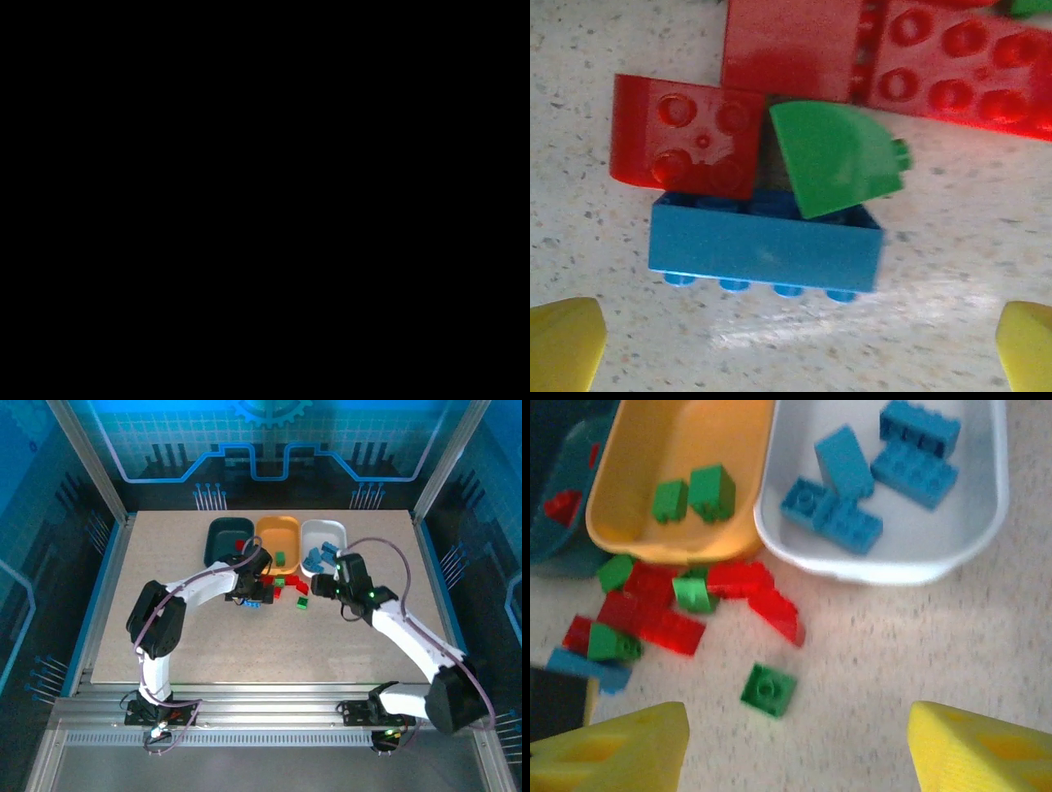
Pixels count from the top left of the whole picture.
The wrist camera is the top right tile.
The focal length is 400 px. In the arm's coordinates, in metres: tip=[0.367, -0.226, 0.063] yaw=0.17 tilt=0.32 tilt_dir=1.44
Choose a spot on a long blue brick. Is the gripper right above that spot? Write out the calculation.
Long blue brick: at (765, 247)
Where the gripper would land: (793, 286)
Offset right in the picture ~ -0.008 m
Offset up in the picture ~ 0.012 m
Picture right, in the arm's axes = (cos(yaw), sin(yaw)) = (cos(0.17), sin(0.17)) = (0.986, 0.169)
Picture up, in the arm's axes = (-sin(yaw), cos(yaw)) = (-0.169, 0.986)
Move = offset right * picture right + offset up * picture up = -0.008 * (0.986, 0.169) + 0.012 * (-0.169, 0.986) = (-0.010, 0.010) m
Goal = tip + move = (0.367, -0.226) + (-0.010, 0.010) = (0.357, -0.216) m
Length of the move = sqrt((-0.010)**2 + 0.010**2) = 0.014 m
Lined up (within 0.02 m)? 0.014 < 0.02, so yes
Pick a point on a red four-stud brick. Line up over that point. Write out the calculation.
Red four-stud brick: at (686, 137)
Where the gripper would land: (793, 286)
Offset right in the picture ~ -0.030 m
Offset up in the picture ~ 0.041 m
Picture right, in the arm's axes = (cos(yaw), sin(yaw)) = (cos(0.17), sin(0.17)) = (0.986, 0.169)
Picture up, in the arm's axes = (-sin(yaw), cos(yaw)) = (-0.169, 0.986)
Move = offset right * picture right + offset up * picture up = -0.030 * (0.986, 0.169) + 0.041 * (-0.169, 0.986) = (-0.037, 0.035) m
Goal = tip + move = (0.367, -0.226) + (-0.037, 0.035) = (0.330, -0.191) m
Length of the move = sqrt((-0.037)**2 + 0.035**2) = 0.051 m
Lined up to begin with (within 0.02 m)? 0.051 >= 0.02, so no
